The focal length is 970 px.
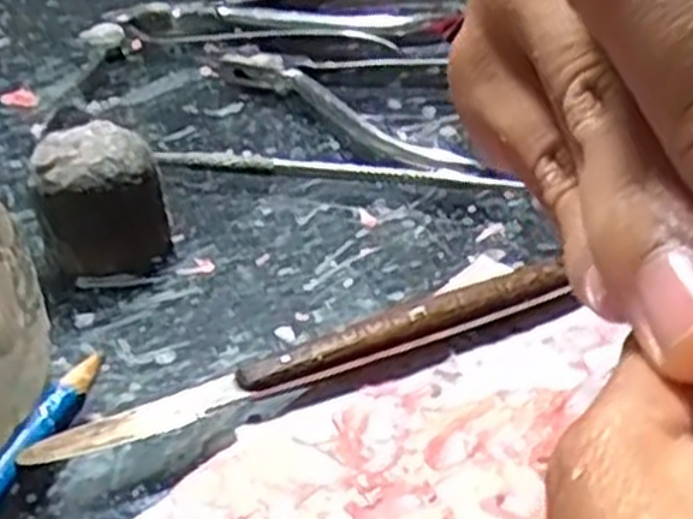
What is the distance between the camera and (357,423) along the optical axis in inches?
7.61

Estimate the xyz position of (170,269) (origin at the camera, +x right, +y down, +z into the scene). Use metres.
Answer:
(-0.044, 0.002, 0.246)

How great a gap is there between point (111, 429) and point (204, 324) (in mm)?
43

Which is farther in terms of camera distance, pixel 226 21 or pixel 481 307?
pixel 226 21

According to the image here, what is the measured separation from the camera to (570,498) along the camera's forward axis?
3.22 inches

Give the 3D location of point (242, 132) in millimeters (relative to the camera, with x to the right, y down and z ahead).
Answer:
(-32, -39, 303)

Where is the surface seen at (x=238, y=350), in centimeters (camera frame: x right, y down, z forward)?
(-2.4, 2.0, 21.9)

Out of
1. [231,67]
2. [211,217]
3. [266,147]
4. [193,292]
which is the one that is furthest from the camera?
[231,67]

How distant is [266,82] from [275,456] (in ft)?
0.545

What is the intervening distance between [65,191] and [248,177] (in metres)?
0.060

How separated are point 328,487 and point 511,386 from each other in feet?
0.147

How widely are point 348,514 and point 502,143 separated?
0.073 meters

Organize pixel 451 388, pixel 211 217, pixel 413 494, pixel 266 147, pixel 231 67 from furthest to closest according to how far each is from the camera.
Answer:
1. pixel 231 67
2. pixel 266 147
3. pixel 211 217
4. pixel 451 388
5. pixel 413 494

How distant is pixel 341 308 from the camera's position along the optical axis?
229mm

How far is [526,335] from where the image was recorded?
0.212m

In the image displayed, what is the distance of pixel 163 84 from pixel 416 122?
0.305ft

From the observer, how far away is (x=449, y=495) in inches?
6.97

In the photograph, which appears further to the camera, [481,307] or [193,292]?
[193,292]

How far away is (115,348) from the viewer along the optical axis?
0.223 meters

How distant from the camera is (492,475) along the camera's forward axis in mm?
179

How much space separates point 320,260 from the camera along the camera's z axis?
244 mm

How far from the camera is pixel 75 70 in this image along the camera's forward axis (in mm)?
347

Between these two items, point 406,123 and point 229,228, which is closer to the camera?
point 229,228
